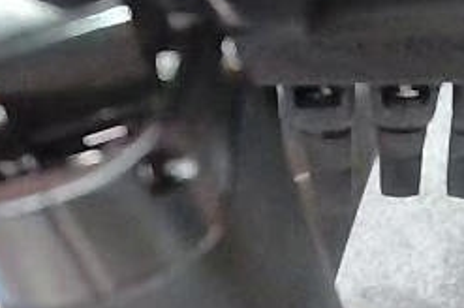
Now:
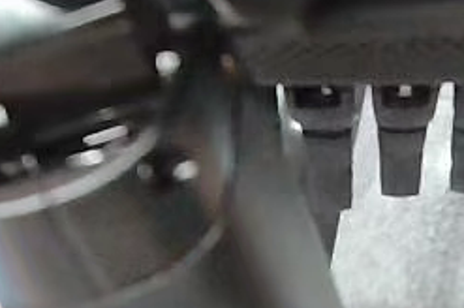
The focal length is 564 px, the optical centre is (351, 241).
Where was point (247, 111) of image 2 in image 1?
on the gripper
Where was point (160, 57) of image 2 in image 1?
on the gripper
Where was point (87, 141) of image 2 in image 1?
on the gripper
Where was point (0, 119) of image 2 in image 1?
on the gripper
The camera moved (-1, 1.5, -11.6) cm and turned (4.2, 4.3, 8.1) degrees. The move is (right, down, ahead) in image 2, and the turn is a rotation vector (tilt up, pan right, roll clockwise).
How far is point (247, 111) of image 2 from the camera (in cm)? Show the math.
In image 1: it moves with the camera, so can't triangulate
Depth by eye ≈ 6.2 cm
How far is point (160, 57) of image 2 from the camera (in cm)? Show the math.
In image 1: it moves with the camera, so can't triangulate
Depth by eye ≈ 5.3 cm
